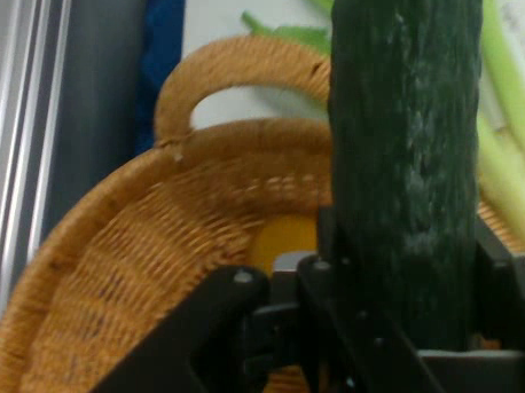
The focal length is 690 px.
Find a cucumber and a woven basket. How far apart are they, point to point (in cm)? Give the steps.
Cucumber: at (407, 72), depth ≈ 13.0 cm
Woven basket: at (109, 280), depth ≈ 37.5 cm
Offset in the image plane ≈ 15.1 cm
Depth offset = 37.5 - 13.0 = 24.5 cm
Distance = √(offset in the image plane² + depth offset²) = √(15.1² + 24.5²) = 28.8 cm
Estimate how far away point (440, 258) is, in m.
0.137
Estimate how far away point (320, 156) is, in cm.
36.0
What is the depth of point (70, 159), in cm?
61.2
